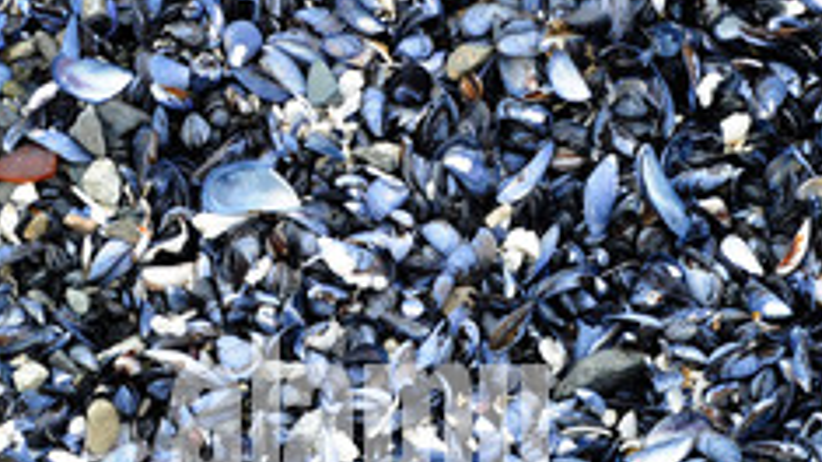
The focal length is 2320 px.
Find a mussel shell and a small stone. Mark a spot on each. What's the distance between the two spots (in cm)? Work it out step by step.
Mussel shell: at (246, 190), depth ≈ 135.2 cm
Small stone: at (603, 372), depth ≈ 134.2 cm
Gap across the image ≈ 23.2 cm
Depth gap = 135.2 − 134.2 = 1.0 cm
Total distance = √(gap across the image² + depth gap²) = √(23.2² + 1.0²) = 23.2 cm
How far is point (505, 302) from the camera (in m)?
1.347
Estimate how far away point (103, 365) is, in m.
1.365
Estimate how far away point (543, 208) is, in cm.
135.1
